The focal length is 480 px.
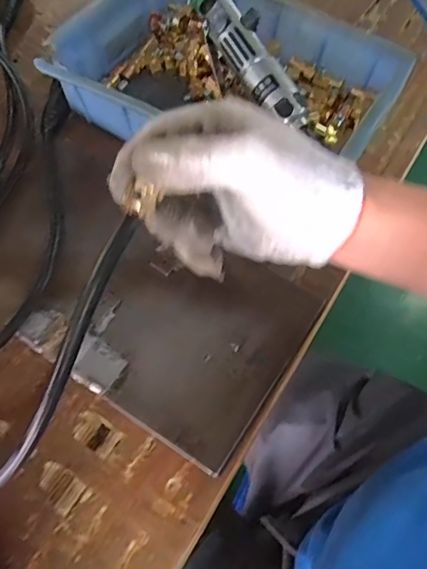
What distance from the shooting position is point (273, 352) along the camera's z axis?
1.312ft

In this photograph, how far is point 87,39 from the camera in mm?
476

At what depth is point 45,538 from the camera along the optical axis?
1.132ft

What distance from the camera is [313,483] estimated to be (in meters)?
0.55

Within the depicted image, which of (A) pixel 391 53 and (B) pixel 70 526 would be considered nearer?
(B) pixel 70 526

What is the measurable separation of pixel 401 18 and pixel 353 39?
0.20m

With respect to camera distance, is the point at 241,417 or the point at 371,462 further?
the point at 371,462

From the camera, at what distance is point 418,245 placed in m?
0.30

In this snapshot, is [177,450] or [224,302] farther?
[224,302]

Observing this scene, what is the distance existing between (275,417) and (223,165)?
0.39 metres

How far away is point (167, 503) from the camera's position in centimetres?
35.9

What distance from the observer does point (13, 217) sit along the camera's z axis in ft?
1.44

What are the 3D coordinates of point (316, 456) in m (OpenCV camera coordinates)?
(0.117, 0.194, 0.549)

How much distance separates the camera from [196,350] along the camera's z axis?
39.2 centimetres

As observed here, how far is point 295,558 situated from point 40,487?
0.29m

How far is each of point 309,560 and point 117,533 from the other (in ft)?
0.75

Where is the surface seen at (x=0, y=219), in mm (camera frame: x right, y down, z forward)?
(-194, -59, 438)

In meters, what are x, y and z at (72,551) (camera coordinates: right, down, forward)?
(-0.099, 0.188, 0.343)

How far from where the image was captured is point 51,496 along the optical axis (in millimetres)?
357

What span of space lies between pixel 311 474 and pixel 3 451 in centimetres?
33.5

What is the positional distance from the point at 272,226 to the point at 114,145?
271mm

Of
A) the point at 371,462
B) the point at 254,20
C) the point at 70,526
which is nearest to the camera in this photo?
the point at 70,526

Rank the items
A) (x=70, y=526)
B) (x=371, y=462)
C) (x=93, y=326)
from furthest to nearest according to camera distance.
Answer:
(x=371, y=462), (x=93, y=326), (x=70, y=526)
